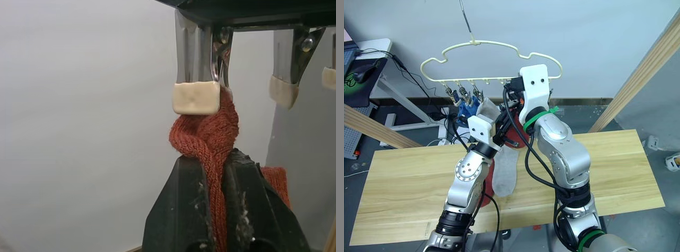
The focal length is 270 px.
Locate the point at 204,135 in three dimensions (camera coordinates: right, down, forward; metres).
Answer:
(0.012, 0.003, 0.087)

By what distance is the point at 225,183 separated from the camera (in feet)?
0.247

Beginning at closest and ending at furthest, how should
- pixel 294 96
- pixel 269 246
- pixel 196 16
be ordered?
pixel 269 246 → pixel 196 16 → pixel 294 96

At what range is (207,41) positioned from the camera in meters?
0.093

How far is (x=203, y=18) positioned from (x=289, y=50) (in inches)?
3.65

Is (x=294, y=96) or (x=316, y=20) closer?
(x=316, y=20)

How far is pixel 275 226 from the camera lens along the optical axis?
5.9cm

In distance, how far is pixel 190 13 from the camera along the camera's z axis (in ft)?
0.293

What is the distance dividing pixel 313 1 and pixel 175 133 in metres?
0.055

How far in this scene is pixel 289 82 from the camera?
16.9cm

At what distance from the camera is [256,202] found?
0.064 m

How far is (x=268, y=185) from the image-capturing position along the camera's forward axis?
0.228 ft

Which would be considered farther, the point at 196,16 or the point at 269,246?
the point at 196,16

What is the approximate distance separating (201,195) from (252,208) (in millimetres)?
13

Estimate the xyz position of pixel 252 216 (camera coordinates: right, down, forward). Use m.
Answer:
(0.020, 0.021, 0.061)

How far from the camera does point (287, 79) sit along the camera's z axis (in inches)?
6.67

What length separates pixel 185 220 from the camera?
61 millimetres

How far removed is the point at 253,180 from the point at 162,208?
0.082 feet

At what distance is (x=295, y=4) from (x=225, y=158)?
47mm

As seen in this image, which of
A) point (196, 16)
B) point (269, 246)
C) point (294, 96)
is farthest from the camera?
point (294, 96)

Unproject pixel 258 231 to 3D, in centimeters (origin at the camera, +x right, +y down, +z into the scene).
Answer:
(2.0, 2.3, 5.8)
